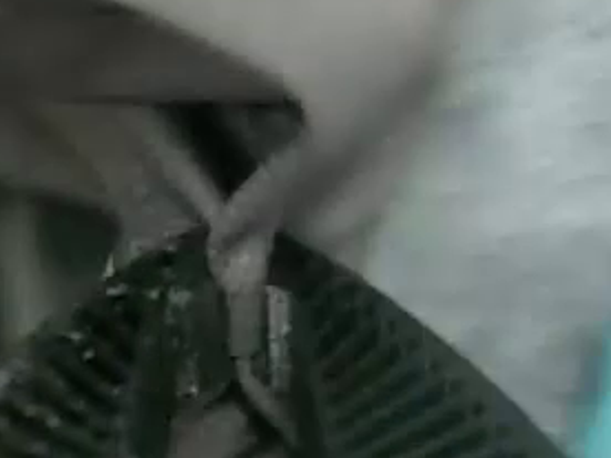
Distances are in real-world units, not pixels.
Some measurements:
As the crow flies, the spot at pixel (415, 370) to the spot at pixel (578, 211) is 82 mm.
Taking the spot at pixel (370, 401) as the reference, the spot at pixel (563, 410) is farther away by 82 mm.
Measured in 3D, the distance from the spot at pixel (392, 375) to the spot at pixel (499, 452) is 15 mm.
